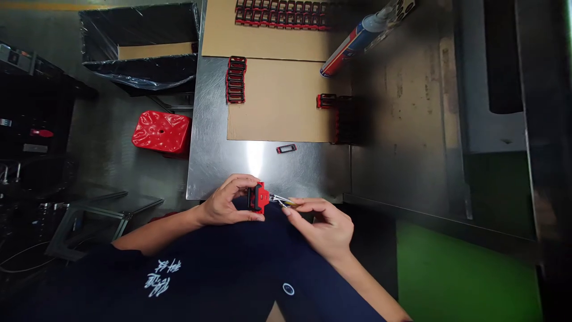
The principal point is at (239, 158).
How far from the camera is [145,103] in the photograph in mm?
1249

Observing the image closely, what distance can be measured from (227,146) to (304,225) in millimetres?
371

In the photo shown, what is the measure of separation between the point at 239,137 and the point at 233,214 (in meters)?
0.35

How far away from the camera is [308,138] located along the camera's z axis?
50.3 centimetres

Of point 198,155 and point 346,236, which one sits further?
point 198,155

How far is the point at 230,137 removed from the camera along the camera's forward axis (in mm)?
503

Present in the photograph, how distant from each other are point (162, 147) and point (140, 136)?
17.0cm

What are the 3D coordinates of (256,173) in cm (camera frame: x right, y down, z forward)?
(6.0, 7.2, 49.6)

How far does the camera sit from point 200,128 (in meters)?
0.51

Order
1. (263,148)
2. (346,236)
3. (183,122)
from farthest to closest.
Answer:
(183,122)
(263,148)
(346,236)

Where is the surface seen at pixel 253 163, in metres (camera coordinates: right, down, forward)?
(0.049, 0.026, 0.499)

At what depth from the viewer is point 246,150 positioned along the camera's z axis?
0.50 metres

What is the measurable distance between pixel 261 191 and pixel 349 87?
61.7 centimetres

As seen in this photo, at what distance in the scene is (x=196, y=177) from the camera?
19.82 inches

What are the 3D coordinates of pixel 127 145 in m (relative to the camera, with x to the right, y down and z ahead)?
(-1.049, -0.156, 1.321)

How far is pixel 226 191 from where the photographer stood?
22.5cm

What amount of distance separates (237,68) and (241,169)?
47.8 cm

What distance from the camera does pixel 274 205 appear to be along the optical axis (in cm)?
24.1

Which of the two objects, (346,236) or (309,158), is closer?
(346,236)

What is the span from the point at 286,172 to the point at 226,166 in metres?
0.21

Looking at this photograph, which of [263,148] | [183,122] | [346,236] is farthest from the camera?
[183,122]

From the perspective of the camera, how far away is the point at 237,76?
0.50 m

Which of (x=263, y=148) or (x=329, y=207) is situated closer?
(x=329, y=207)
